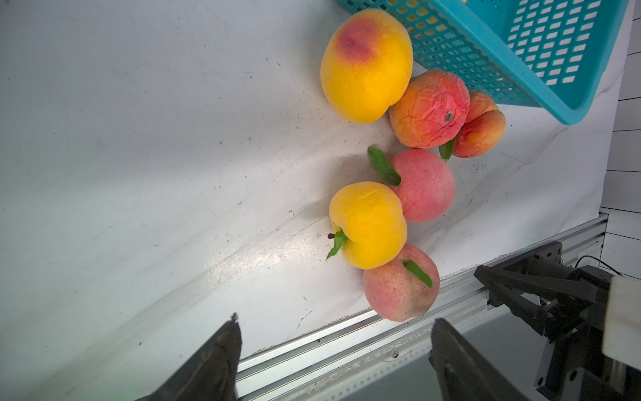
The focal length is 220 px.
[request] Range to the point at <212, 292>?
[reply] 21.7 centimetres
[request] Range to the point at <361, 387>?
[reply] 31.8 centimetres
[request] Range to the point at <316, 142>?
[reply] 23.1 centimetres
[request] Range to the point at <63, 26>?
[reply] 15.0 centimetres
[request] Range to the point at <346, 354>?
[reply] 29.7 centimetres
